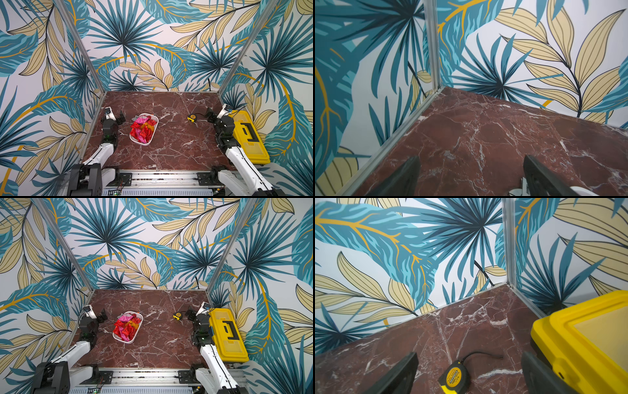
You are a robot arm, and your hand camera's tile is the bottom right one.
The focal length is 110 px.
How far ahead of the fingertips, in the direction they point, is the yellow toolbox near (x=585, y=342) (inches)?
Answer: 1.5 in.
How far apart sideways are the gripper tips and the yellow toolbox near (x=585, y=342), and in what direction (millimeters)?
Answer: Right 147 mm.
